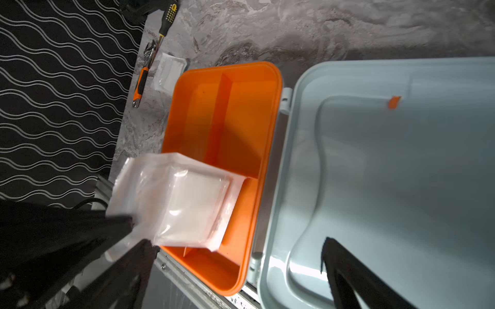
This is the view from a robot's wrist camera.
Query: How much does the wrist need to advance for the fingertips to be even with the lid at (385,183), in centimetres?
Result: 5.9
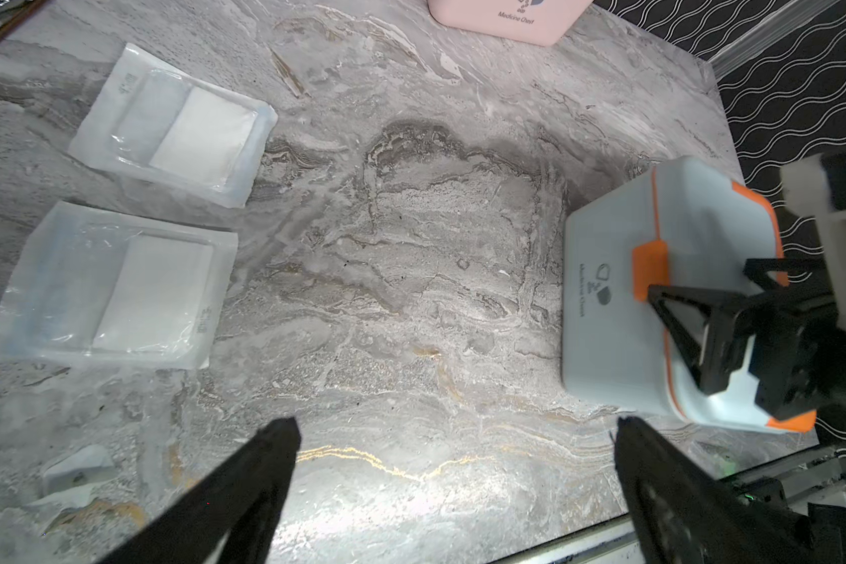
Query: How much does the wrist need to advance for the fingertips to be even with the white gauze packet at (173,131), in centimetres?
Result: 21.0
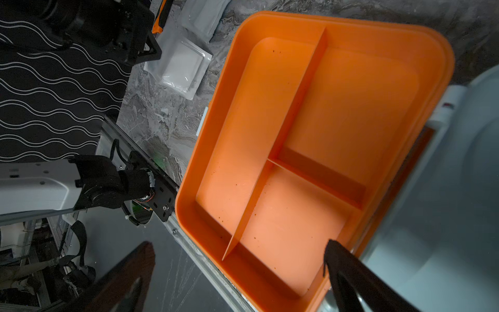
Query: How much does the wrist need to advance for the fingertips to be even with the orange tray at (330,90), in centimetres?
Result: 9.0
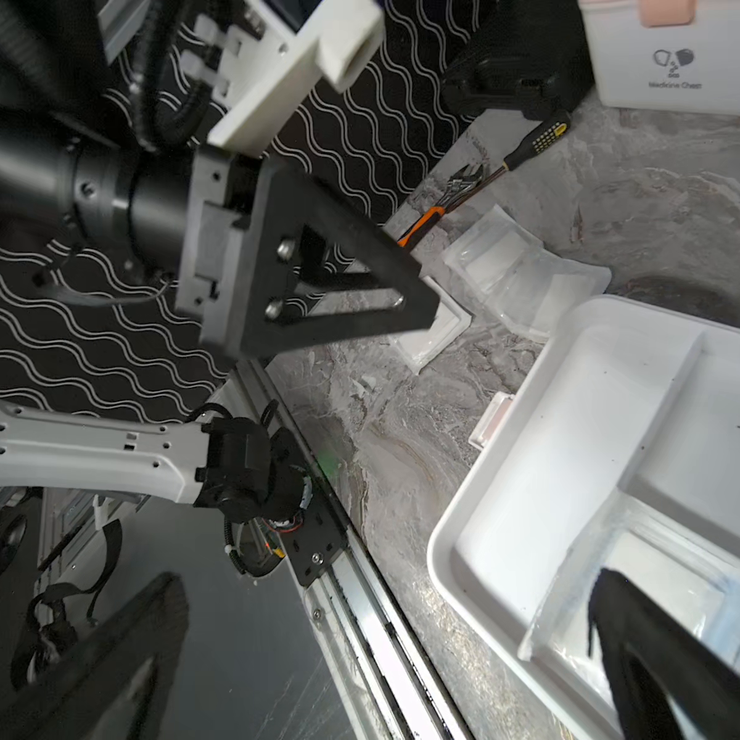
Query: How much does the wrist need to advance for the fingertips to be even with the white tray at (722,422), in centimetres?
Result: 14.1
